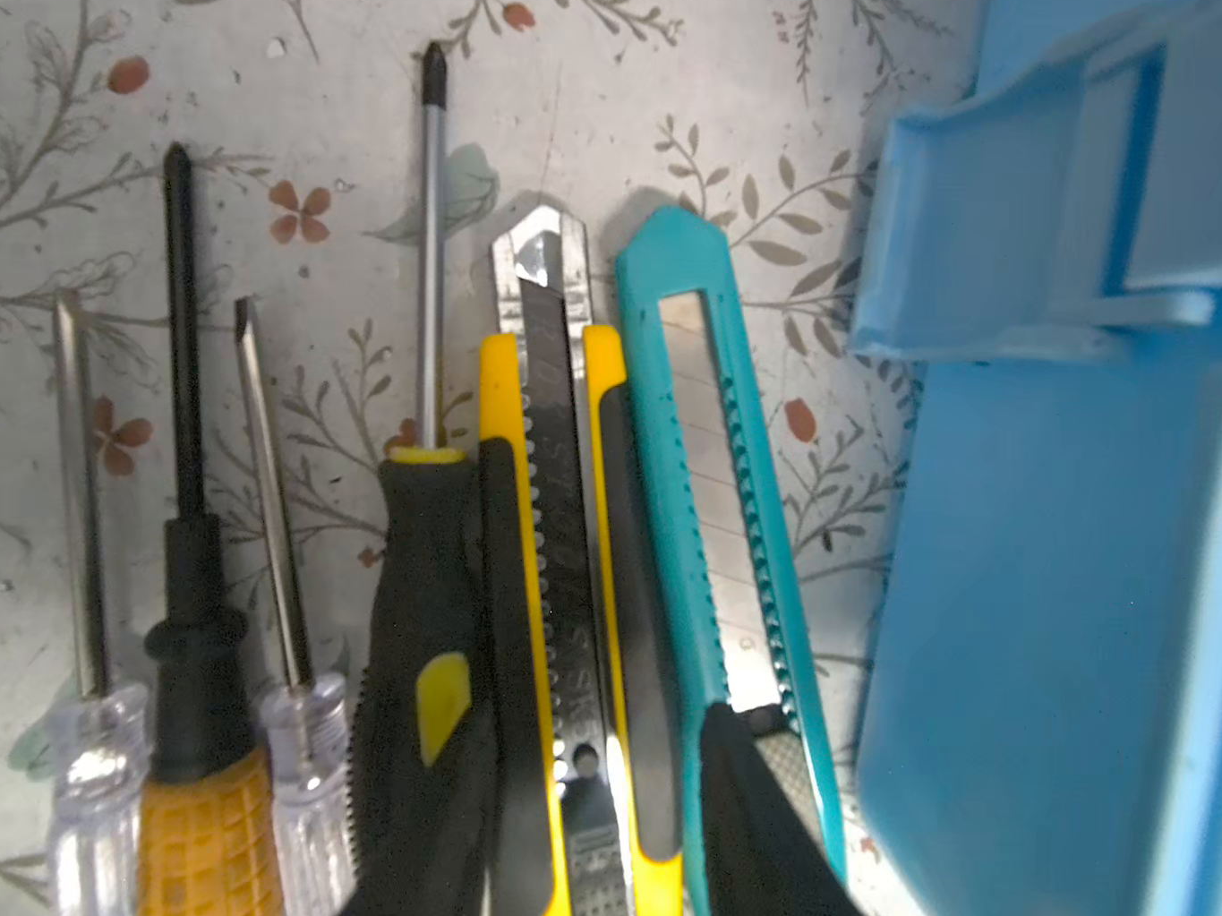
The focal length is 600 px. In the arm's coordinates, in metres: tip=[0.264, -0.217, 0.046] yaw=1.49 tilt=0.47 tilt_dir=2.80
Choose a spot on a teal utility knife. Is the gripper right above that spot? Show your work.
Teal utility knife: pixel (722, 542)
Spot straight below the gripper: (572, 675)
Gap right in the picture ≈ 0.032 m
Gap up in the picture ≈ 0.022 m
Picture right, in the arm's axes = (cos(yaw), sin(yaw)) = (cos(1.49), sin(1.49)) = (0.081, 0.997)
Picture up, in the arm's axes = (-sin(yaw), cos(yaw)) = (-0.997, 0.081)
Move = gap right · picture right + gap up · picture up = 0.032 · (0.081, 0.997) + 0.022 · (-0.997, 0.081) = (-0.019, 0.034) m
Goal = tip + move = (0.264, -0.217) + (-0.019, 0.034) = (0.245, -0.183) m
Distance to move = √((-0.019)² + 0.034²) = 0.039 m
Lined up (within 0.02 m)? 0.039 ≥ 0.02, so no
